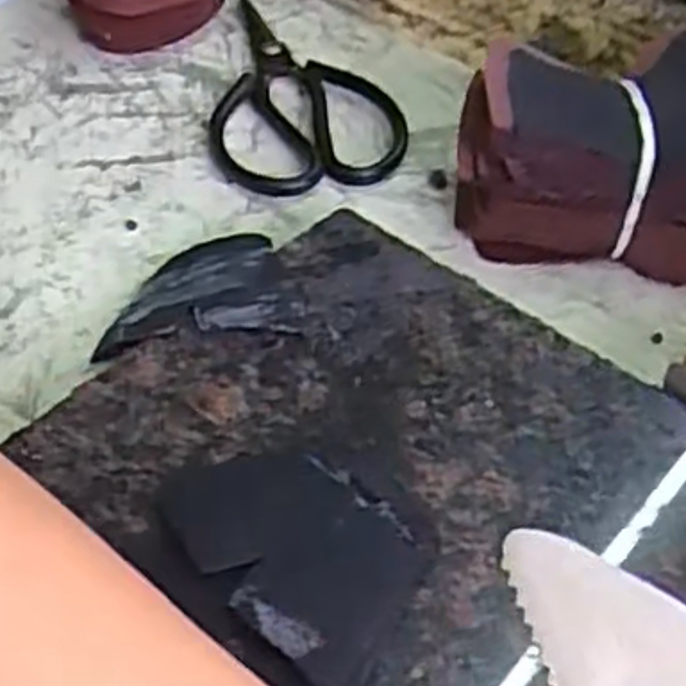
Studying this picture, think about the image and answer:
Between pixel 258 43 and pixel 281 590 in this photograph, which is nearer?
pixel 281 590

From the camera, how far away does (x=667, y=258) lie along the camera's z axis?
480 millimetres

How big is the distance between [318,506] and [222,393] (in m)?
0.07

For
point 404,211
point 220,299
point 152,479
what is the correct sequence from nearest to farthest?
1. point 152,479
2. point 220,299
3. point 404,211

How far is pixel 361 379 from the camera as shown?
42.0 cm

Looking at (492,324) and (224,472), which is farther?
(492,324)

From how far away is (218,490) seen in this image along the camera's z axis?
1.238 feet

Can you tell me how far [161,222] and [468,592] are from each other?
0.800 ft

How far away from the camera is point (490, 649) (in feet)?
1.13

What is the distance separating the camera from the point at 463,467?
39.4 centimetres

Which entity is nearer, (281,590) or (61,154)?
(281,590)

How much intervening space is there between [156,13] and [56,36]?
6.9 cm

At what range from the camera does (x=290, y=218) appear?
0.51m

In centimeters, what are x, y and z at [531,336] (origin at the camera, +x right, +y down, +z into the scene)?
(7.6, -0.2, 43.6)

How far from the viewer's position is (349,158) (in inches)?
21.08

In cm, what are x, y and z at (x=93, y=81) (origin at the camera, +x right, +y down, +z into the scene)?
(-13.6, -14.3, 57.9)

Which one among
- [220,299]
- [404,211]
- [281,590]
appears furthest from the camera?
[404,211]

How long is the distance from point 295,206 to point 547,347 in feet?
0.49

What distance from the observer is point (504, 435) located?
15.88 inches

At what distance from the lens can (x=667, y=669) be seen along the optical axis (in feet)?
1.11

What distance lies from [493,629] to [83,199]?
293mm

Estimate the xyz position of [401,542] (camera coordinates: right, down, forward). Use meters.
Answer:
(0.019, 0.067, 0.362)

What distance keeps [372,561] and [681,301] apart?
0.21 meters
